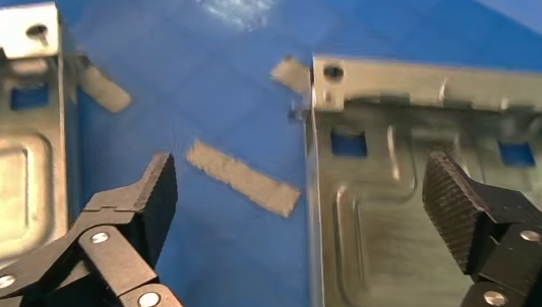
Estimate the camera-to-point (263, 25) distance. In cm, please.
about 22.6 cm
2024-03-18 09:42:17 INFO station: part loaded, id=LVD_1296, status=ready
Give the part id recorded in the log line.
The part id in the log line is LVD_1296.
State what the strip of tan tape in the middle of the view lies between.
The strip of tan tape lies between two metal parts.
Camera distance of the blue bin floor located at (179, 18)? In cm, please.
about 22.3 cm
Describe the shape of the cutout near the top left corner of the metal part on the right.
The cutout is roughly rectangular.
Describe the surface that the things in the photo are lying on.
A smooth blue surface.
